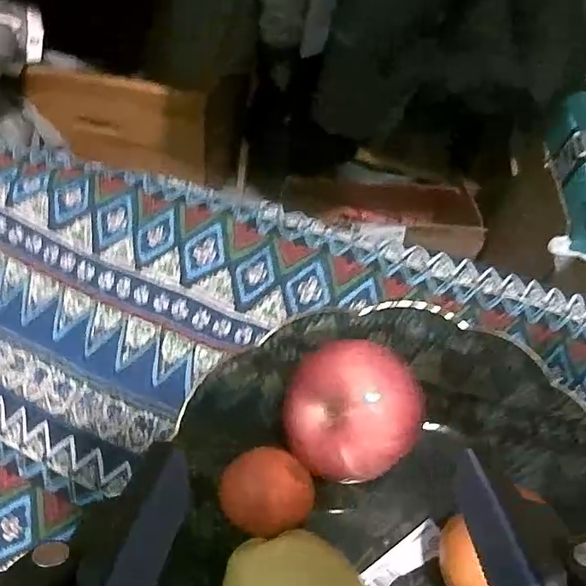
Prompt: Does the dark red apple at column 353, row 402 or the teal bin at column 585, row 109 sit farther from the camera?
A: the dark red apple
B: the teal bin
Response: B

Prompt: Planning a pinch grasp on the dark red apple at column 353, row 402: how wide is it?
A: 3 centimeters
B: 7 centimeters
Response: B

